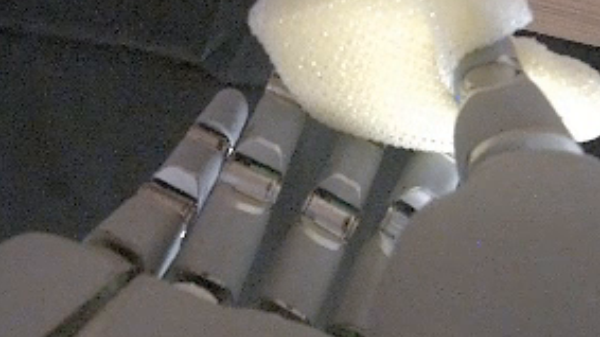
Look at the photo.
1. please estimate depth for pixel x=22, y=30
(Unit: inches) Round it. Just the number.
21
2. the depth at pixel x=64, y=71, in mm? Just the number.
536
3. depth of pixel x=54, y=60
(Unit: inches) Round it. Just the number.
21
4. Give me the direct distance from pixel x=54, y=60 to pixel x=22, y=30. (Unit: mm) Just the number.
49
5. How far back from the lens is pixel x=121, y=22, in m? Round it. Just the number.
0.53
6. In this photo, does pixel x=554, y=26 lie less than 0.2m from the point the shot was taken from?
no
